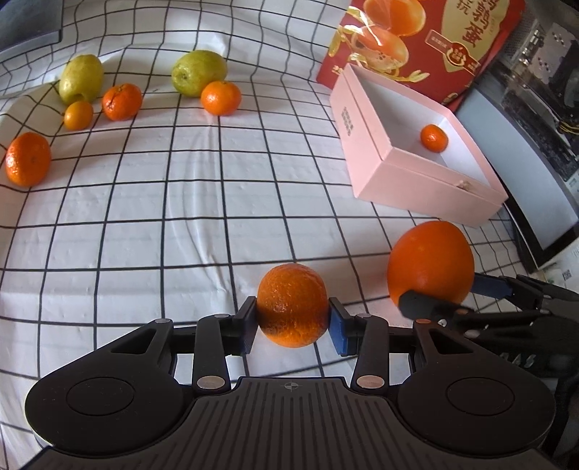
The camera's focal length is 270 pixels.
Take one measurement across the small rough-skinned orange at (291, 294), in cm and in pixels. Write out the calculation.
Real size ≈ 4.3 cm
Opposite edges: (287, 264), (298, 347)
Size in the image = sqrt((298 - 287)^2 + (347 - 264)^2) = 84 px
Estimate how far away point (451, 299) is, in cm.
15.9
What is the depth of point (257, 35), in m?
0.30
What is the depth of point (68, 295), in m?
0.13
